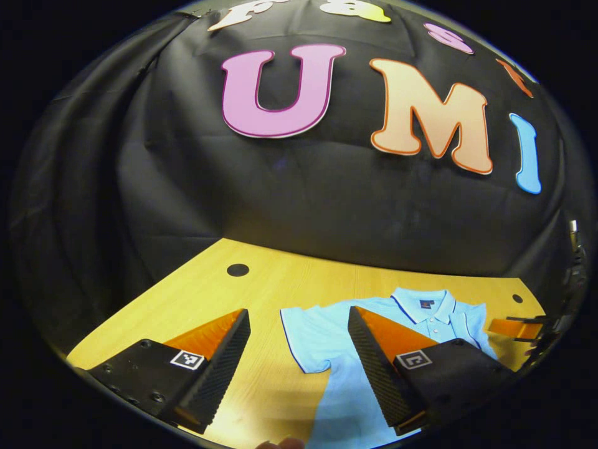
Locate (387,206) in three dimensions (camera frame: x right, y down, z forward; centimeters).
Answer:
(19.5, -4.5, 40.9)

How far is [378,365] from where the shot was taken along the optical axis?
2.68 inches

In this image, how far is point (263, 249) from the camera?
20.01 inches

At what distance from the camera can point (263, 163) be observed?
1.382ft

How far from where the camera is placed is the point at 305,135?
1.246ft

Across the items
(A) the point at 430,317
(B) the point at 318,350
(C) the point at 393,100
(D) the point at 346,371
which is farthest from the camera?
(C) the point at 393,100

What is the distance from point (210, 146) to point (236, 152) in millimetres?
81

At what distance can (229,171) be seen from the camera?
0.44 metres

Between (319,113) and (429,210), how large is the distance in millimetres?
343

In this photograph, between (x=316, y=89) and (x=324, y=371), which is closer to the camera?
(x=324, y=371)

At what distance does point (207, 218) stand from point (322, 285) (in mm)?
367

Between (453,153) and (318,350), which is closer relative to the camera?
(318,350)

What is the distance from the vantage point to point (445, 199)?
368mm

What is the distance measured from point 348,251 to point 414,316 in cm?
24.0

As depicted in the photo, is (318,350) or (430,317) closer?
(318,350)

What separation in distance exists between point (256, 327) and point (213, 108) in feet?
1.79

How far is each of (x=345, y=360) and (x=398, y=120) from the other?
0.50 metres

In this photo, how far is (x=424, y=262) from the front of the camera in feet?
1.45

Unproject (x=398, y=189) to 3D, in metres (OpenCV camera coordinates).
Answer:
(0.216, -0.087, 0.387)

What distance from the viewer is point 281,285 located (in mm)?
378

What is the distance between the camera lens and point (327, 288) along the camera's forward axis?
38.1 cm

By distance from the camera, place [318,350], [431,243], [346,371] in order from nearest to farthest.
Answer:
[346,371] → [318,350] → [431,243]

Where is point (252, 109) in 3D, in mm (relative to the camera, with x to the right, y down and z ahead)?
(-106, -297, 374)
